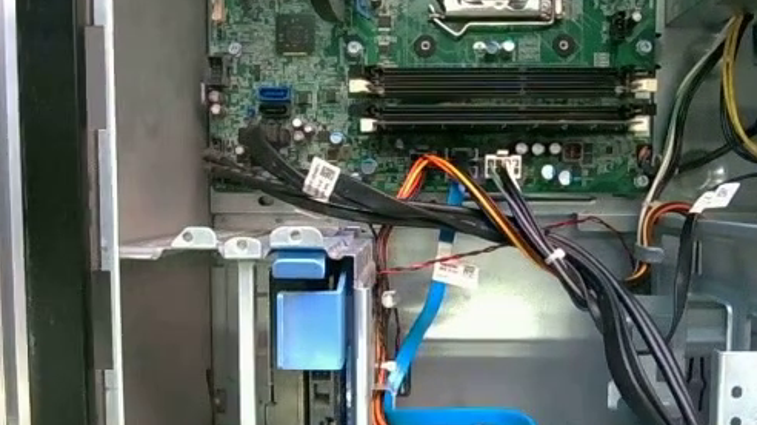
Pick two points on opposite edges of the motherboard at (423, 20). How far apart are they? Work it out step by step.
Actual size: about 24.0 cm
Edges: (209, 18), (653, 24)
Size in pixels = sqrt((653 - 209)^2 + (24 - 18)^2) = 444 px
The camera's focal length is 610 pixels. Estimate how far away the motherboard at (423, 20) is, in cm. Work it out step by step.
Distance from the camera = focal length * actual size / size in pixels = 610 * 24.0 / 444 = 33.0 cm
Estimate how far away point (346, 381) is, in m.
0.213
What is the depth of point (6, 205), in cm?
36.5
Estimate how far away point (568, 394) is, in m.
0.359
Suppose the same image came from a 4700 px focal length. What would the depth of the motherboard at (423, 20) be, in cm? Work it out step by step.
Distance from the camera = focal length * actual size / size in pixels = 4700 * 24.0 / 444 = 254.1 cm
